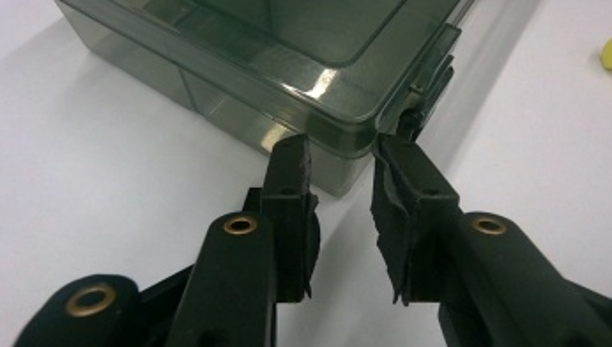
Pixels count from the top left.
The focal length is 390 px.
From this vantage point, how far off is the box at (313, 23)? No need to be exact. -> 0.11m
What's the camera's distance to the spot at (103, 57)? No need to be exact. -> 0.16m
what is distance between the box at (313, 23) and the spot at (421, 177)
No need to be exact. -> 0.06m
